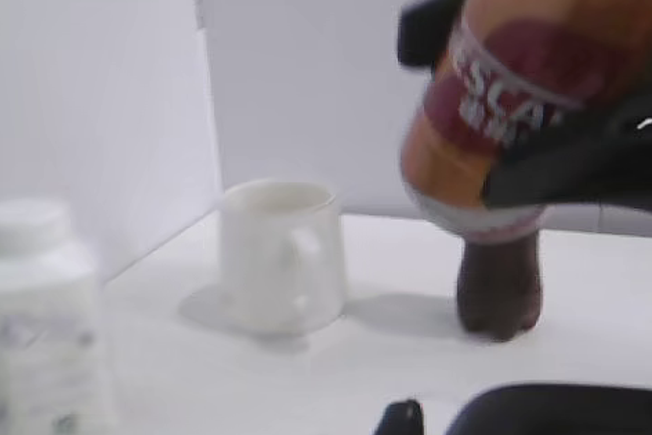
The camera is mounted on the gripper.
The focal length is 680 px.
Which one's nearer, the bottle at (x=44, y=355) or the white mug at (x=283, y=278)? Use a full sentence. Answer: From the camera's viewpoint, the closer of the bottle at (x=44, y=355) and the white mug at (x=283, y=278) is the bottle.
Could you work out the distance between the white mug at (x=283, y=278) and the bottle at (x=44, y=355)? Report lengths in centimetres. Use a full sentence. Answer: Going straight from the white mug at (x=283, y=278) to the bottle at (x=44, y=355) covers 14.7 centimetres.
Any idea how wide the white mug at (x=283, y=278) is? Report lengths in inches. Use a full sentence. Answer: The white mug at (x=283, y=278) is roughly 3.2 inches across.
